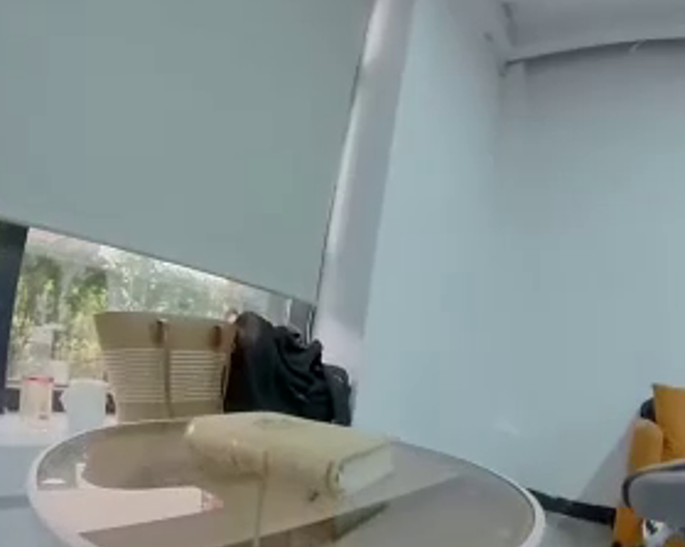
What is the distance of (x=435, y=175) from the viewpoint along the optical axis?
5.177 ft

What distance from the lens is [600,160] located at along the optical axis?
6.088ft

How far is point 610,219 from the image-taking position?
5.664 ft

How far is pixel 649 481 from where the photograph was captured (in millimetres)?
135

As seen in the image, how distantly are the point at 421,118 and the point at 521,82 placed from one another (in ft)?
4.328

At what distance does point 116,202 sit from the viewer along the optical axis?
0.882 meters

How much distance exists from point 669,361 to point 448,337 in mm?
1102

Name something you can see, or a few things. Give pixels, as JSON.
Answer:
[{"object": "table", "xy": [487, 533]}, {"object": "book", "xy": [276, 450]}]

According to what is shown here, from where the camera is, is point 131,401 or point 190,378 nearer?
point 131,401

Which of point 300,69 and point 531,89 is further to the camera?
point 531,89

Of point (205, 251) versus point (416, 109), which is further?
point (416, 109)

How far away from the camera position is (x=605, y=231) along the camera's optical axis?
172.7cm

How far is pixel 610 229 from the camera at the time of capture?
1711 mm

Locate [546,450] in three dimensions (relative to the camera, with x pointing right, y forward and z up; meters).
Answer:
(1.041, 1.556, -0.863)

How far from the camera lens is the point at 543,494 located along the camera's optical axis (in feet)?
4.855

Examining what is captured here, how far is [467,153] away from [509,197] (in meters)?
0.497

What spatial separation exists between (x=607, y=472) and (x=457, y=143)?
1763mm

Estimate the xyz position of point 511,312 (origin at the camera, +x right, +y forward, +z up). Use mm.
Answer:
(929, 1918, -185)
